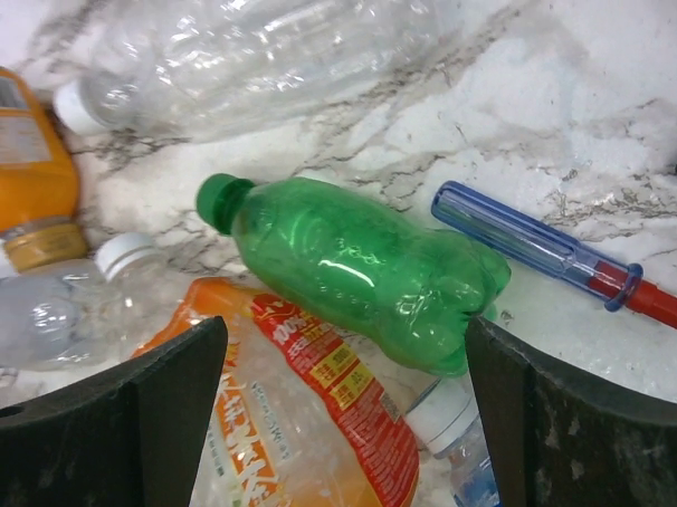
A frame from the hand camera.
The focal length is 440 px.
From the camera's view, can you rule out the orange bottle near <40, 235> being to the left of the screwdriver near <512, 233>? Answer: No
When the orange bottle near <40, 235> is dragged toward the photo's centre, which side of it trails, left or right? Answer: Left
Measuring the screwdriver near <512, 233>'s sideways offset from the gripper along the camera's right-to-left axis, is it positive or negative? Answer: Negative
